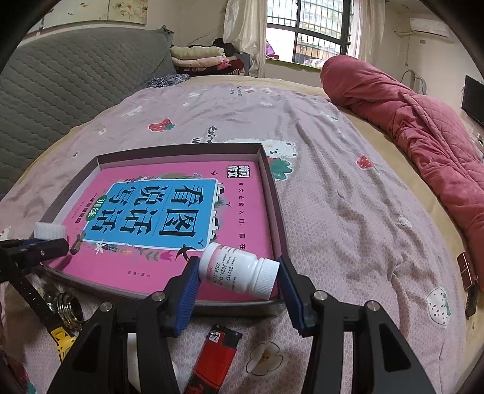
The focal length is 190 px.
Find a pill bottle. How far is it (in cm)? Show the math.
Location: (236, 270)
Edge pixels: (200, 258), (274, 282)
Apparent span = √((274 − 200)² + (282 − 258)²) = 78 px
Real span ≈ 4.5 cm
Depth = focal length × real span / apparent span = 190 × 4.5 / 78 = 11.0 cm
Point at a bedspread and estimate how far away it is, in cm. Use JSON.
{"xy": [362, 235], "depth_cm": 18.7}
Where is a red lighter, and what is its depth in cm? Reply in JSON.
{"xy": [219, 349], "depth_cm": 10.1}
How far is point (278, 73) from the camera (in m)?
2.10
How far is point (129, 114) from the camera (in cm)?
48.7
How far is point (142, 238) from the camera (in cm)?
17.1
